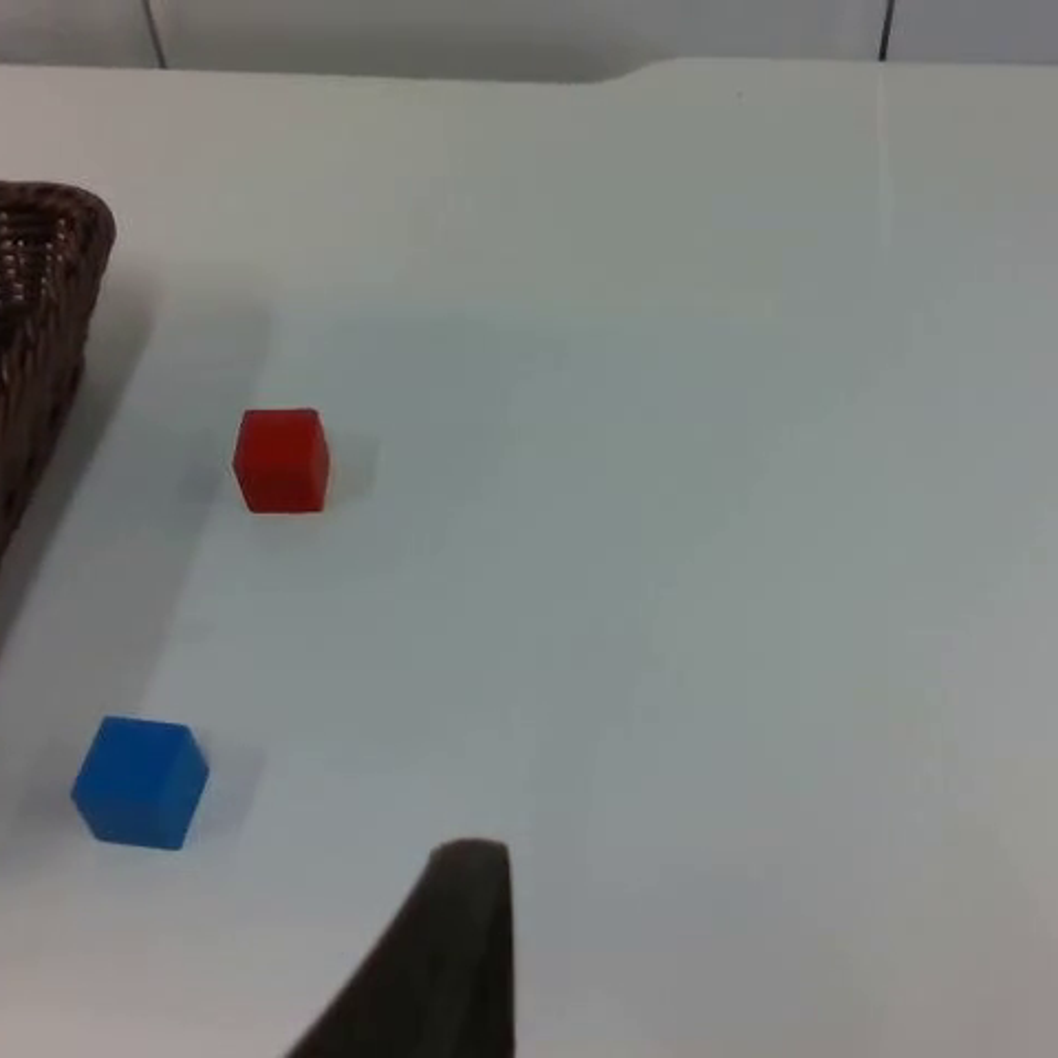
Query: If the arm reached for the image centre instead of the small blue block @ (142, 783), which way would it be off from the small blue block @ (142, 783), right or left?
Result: right
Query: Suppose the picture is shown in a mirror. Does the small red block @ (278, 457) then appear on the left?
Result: no
